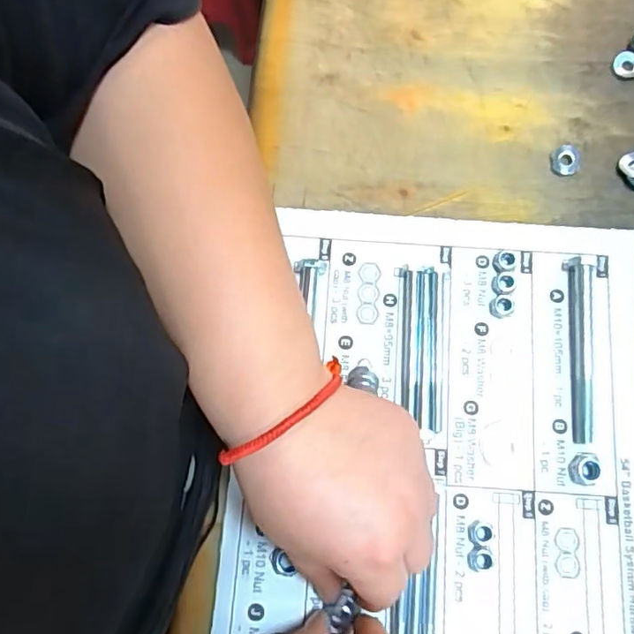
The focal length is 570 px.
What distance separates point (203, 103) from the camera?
25.8 centimetres

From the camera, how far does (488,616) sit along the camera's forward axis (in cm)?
30.5

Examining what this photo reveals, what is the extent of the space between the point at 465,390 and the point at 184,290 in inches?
7.13

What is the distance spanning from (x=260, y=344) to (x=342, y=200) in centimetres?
16.1

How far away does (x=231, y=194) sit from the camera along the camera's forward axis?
0.852ft

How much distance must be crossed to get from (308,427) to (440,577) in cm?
13.6

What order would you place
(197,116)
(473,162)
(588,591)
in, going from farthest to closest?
1. (473,162)
2. (588,591)
3. (197,116)

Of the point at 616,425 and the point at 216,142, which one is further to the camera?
the point at 616,425

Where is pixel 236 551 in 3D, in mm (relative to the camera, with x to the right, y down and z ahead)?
(-45, 132, 316)

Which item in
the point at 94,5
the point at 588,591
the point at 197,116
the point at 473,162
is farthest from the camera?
the point at 473,162

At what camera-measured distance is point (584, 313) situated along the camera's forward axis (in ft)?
1.12

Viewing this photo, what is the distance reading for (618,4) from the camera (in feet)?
1.35

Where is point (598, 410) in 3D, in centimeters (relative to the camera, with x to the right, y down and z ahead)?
(16.7, 5.5, 33.1)

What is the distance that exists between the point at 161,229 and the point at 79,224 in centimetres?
5.1

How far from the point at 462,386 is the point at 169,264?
0.617 feet

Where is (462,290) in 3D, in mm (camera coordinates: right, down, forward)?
(90, -16, 349)

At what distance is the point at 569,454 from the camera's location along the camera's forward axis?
325 mm

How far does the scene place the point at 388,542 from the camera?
234 mm

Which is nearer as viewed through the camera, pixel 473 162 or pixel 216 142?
pixel 216 142

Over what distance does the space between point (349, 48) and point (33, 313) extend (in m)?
0.32

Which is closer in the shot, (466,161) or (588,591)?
(588,591)

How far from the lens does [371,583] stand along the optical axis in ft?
0.79

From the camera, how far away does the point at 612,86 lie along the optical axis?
394 mm
